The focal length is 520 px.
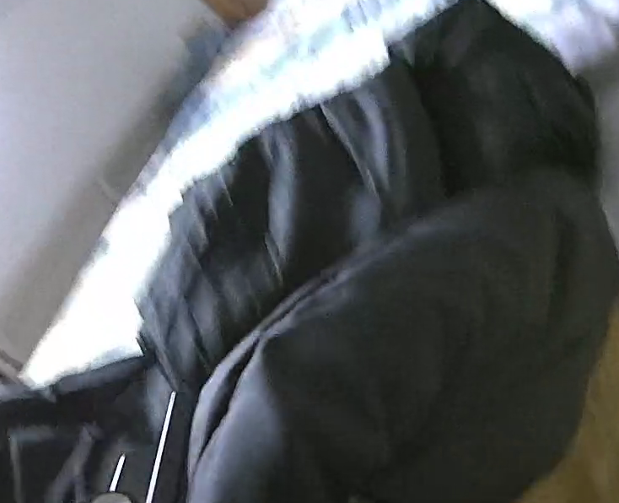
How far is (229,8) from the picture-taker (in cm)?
204.7

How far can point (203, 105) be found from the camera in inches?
60.92

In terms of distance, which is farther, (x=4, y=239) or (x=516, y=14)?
(x=4, y=239)

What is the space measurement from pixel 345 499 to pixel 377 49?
33.51 inches

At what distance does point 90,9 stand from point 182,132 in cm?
121.1

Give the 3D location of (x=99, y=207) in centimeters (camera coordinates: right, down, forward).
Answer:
(-81.6, -17.9, 190.9)

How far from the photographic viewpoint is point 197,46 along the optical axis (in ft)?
6.66

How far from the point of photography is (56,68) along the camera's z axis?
1895mm

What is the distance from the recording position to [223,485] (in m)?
0.09

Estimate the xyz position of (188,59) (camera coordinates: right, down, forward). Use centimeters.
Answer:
(-50.4, -83.9, 209.9)

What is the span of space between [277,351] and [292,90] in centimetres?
95.8

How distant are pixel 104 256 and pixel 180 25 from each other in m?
1.51

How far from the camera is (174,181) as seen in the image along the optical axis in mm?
1140

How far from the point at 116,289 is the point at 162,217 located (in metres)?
0.19

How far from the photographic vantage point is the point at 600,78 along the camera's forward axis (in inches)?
15.70

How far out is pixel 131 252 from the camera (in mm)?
994

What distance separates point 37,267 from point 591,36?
174.8cm

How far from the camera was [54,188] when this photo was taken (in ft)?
5.80

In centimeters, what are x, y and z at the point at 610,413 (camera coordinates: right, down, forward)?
(16.5, 8.3, 23.5)
